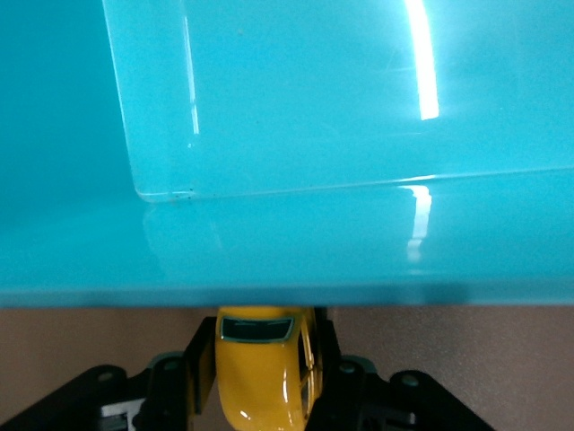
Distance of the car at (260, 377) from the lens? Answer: 12.7 centimetres
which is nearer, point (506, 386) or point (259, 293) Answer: point (259, 293)
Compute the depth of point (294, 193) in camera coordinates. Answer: 15.5 centimetres
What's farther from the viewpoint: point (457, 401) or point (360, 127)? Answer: point (360, 127)
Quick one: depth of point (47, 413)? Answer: 9.1 centimetres
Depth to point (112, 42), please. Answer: 16.3 centimetres
